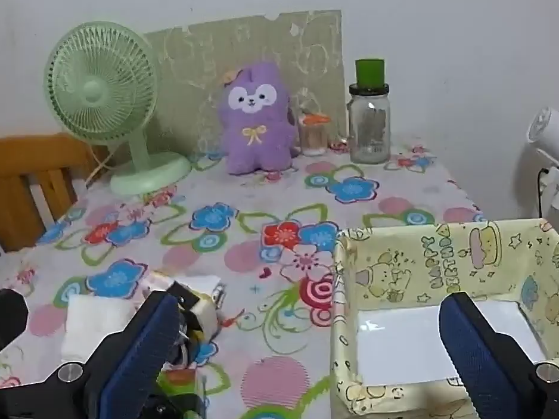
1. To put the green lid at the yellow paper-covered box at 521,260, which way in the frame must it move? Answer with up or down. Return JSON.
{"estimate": "down"}
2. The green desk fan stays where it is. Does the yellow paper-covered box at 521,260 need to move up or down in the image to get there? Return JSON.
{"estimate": "up"}
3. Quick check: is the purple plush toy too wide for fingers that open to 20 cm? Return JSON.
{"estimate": false}
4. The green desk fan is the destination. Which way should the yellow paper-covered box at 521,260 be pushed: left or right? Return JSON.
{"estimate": "left"}
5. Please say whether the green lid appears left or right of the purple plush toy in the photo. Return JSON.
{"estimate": "right"}
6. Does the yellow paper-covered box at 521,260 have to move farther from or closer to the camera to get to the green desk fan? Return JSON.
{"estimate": "farther"}
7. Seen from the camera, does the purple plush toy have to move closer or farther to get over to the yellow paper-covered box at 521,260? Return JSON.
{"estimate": "closer"}
